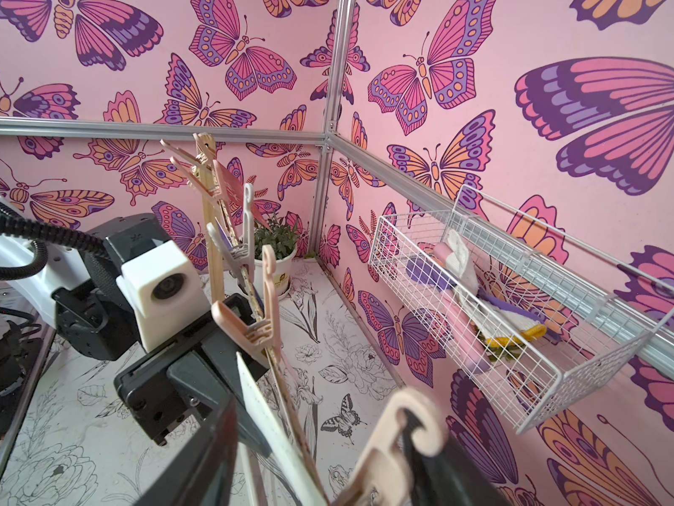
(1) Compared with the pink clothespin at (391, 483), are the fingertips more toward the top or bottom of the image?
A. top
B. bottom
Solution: A
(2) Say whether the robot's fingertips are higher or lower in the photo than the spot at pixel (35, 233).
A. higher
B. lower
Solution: B
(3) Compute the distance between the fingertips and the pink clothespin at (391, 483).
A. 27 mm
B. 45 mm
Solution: A
